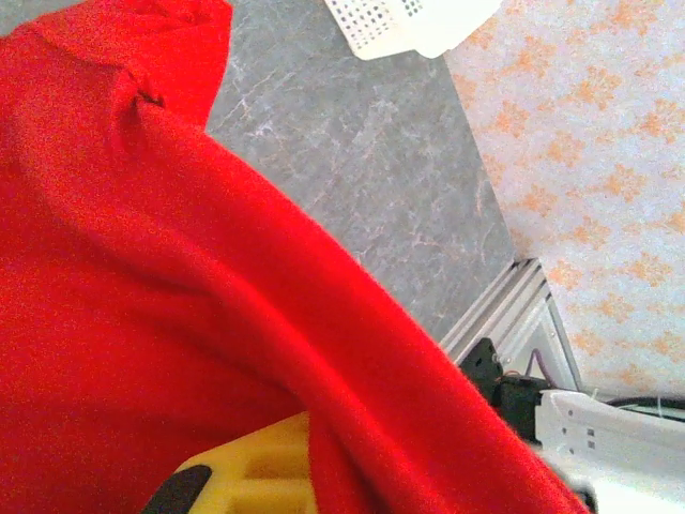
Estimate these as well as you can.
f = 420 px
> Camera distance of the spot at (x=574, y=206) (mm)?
Somewhere near 660 millimetres.
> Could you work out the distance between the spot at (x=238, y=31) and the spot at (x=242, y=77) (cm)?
4.7 centimetres or so.
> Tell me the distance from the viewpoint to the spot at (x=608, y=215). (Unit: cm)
The depth is 63.3 centimetres.
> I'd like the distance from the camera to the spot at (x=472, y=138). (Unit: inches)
25.6 inches, roughly.
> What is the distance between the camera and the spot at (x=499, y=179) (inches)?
The depth is 28.4 inches.
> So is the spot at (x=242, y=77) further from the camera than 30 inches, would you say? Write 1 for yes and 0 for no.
0
